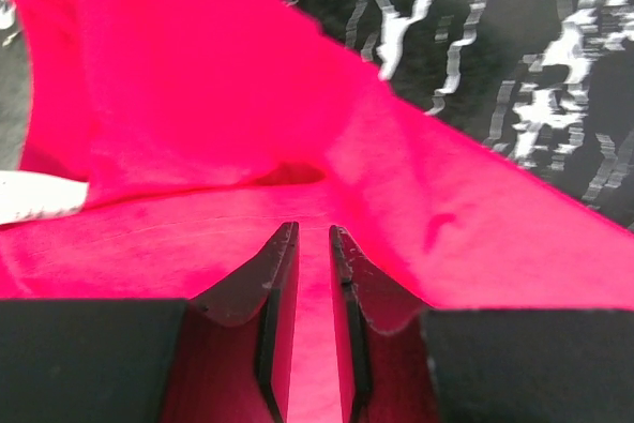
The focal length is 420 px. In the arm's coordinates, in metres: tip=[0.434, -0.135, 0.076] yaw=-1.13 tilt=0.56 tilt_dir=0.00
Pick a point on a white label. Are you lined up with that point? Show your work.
White label: pixel (12, 196)
Where the gripper would land: (288, 187)
Error right in the image ≈ -0.111 m
Error up in the image ≈ 0.006 m (measured in the arm's xy plane; from this camera angle, the point appears below the landing spot)
Image right, in the arm's axes = (cos(yaw), sin(yaw)) = (cos(-1.13), sin(-1.13)) = (0.427, -0.904)
Image up, in the arm's axes = (-sin(yaw), cos(yaw)) = (0.904, 0.427)
Move = error right × image right + error up × image up = -0.111 × (0.427, -0.904) + 0.006 × (0.904, 0.427) = (-0.042, 0.103) m
Goal = tip + move = (0.434, -0.135) + (-0.042, 0.103) = (0.392, -0.032) m
Distance to move = √((-0.042)² + 0.103²) = 0.111 m
Lined up (within 0.02 m)? 0.111 ≥ 0.02, so no
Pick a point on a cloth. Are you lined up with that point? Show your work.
Cloth: pixel (214, 121)
Where the gripper would land: (288, 187)
Error right in the image ≈ -0.031 m
Error up in the image ≈ 0.032 m
Image right, in the arm's axes = (cos(yaw), sin(yaw)) = (cos(-1.13), sin(-1.13)) = (0.427, -0.904)
Image up, in the arm's axes = (-sin(yaw), cos(yaw)) = (0.904, 0.427)
Move = error right × image right + error up × image up = -0.031 × (0.427, -0.904) + 0.032 × (0.904, 0.427) = (0.016, 0.042) m
Goal = tip + move = (0.434, -0.135) + (0.016, 0.042) = (0.450, -0.093) m
Distance to move = √(0.016² + 0.042²) = 0.045 m
Lined up (within 0.02 m)? 0.045 ≥ 0.02, so no
